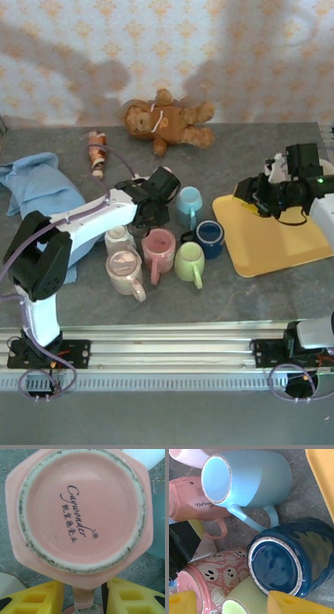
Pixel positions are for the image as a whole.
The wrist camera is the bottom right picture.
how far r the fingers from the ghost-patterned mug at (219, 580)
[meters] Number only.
0.197
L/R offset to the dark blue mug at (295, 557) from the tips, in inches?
2.4 to the right
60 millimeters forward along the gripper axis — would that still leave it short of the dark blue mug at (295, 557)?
yes
